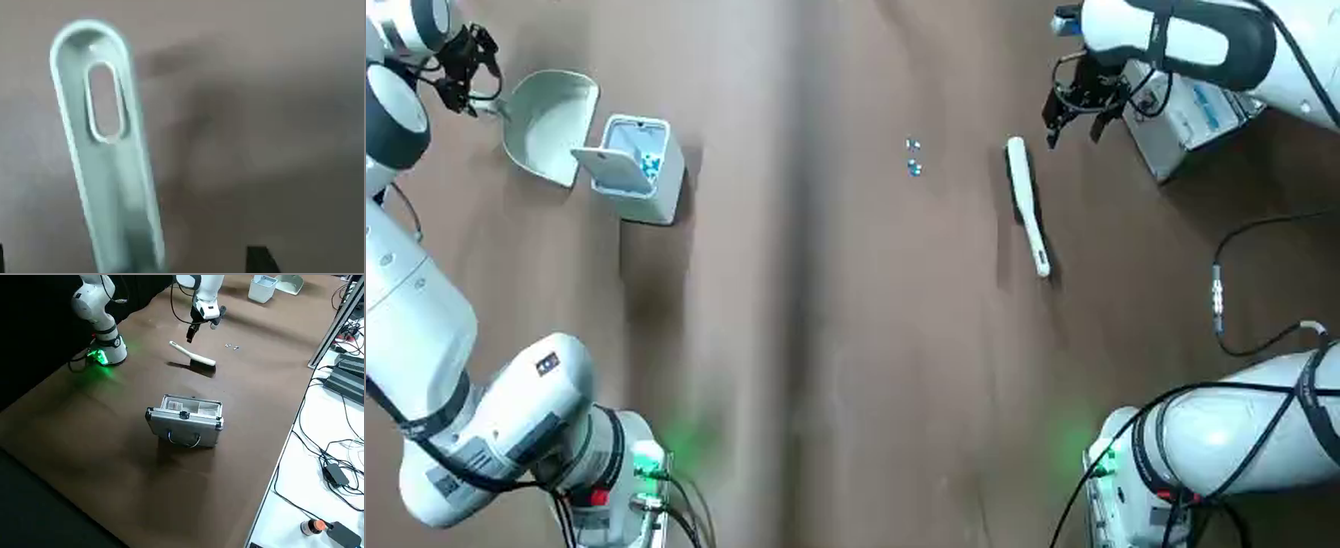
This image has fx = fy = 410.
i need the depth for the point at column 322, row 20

~9.7 inches

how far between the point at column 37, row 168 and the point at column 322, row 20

~7.6 inches

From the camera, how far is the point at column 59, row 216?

~9.8 inches

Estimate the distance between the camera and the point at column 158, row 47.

~9.7 inches

